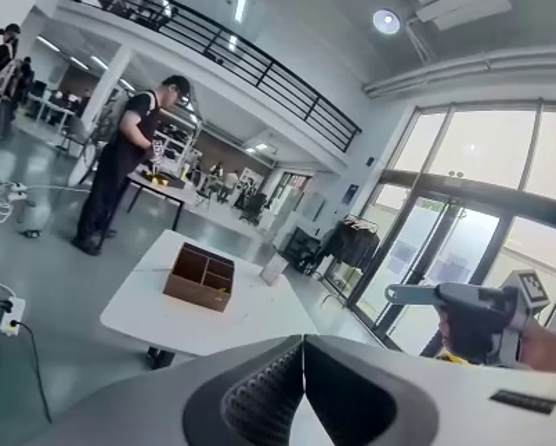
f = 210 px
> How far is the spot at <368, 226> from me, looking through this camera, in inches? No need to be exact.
134 inches
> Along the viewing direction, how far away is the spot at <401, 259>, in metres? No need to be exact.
2.95 metres
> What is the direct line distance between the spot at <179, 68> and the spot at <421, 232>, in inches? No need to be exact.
204 inches
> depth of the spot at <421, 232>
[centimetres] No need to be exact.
285 centimetres
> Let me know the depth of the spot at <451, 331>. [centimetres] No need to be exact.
23 centimetres
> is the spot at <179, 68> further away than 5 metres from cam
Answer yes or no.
no
